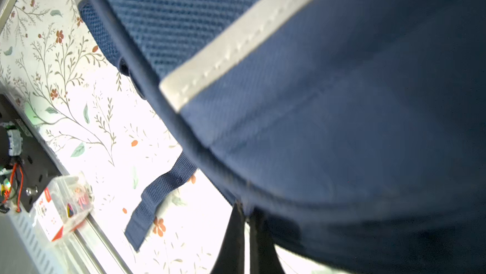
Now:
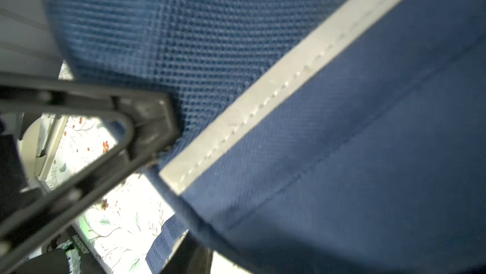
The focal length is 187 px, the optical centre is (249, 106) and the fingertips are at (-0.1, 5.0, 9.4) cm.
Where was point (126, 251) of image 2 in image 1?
[72, 139]
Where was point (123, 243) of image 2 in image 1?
[69, 131]
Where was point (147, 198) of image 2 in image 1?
[98, 94]
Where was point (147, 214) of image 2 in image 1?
[96, 108]
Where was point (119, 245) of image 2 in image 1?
[64, 133]
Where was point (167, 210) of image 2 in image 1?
[117, 106]
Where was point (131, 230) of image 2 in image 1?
[79, 121]
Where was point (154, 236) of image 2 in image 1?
[100, 128]
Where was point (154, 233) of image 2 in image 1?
[101, 125]
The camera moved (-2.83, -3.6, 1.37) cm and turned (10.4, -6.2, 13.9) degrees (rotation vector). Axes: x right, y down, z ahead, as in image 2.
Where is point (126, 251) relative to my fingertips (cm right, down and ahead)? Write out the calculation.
Same point in image 1: (72, 139)
Lens distortion: small, but non-square pixels can throw off triangulation
Depth by eye ≈ 23.7 cm
Right of the camera ≈ -15.5 cm
Down from the camera ≈ 17.2 cm
Offset = (right, down, depth) - fingertips = (-15.5, 17.2, 23.7) - (-0.1, 5.0, 9.4) = (-15.4, 12.2, 14.3) cm
Between the fingers? no
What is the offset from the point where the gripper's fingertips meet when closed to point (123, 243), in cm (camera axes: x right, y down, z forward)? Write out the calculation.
Same point in image 1: (69, 131)
Lens distortion: small, but non-square pixels can throw off triangulation
Depth by eye ≈ 24.1 cm
Right of the camera ≈ -16.2 cm
Down from the camera ≈ 16.5 cm
Offset = (right, down, depth) - fingertips = (-16.2, 16.5, 24.1) - (-0.1, 5.0, 9.4) = (-16.1, 11.5, 14.7) cm
Between the fingers? no
